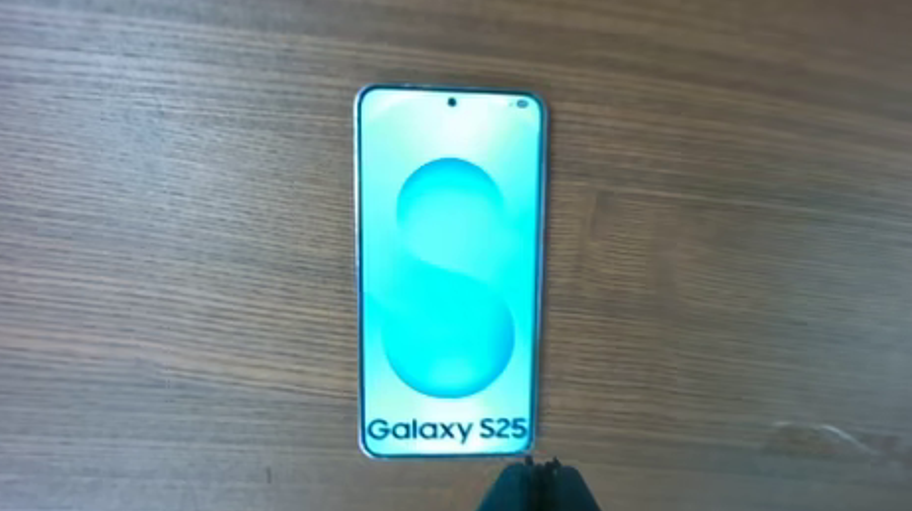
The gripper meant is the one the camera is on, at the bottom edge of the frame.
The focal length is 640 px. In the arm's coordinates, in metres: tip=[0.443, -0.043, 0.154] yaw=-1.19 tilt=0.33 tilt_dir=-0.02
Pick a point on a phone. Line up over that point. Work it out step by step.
Phone: pixel (449, 269)
Where the gripper would land: (491, 294)
Gap right in the picture ≈ -0.017 m
Gap up in the picture ≈ 0.010 m
Picture right, in the arm's axes = (cos(yaw), sin(yaw)) = (cos(-1.19), sin(-1.19)) = (0.372, -0.928)
Picture up, in the arm's axes = (-sin(yaw), cos(yaw)) = (0.928, 0.372)
Move = gap right × picture right + gap up × picture up = -0.017 × (0.372, -0.928) + 0.010 × (0.928, 0.372) = (0.003, 0.019) m
Goal = tip + move = (0.443, -0.043) + (0.003, 0.019) = (0.446, -0.024) m
Length of the move = √(0.003² + 0.019²) = 0.019 m
Already lined up (within 0.02 m)? 0.019 < 0.02, so yes
